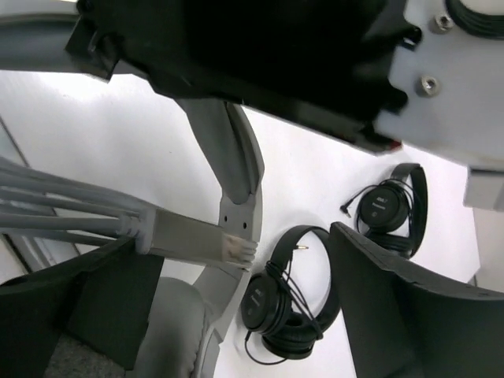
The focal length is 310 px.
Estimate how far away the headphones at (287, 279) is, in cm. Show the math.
Physical size ≈ 14.8 cm
Edge pixels: (283, 235), (295, 359)
Size in the image = √((295 − 283)² + (359 − 235)²) = 125 px
Depth = focal length × physical size ÷ size in the image = 310 × 14.8 ÷ 125 = 36.7 cm
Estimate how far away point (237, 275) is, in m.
0.186
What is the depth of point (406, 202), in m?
0.453
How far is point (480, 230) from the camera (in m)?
0.700
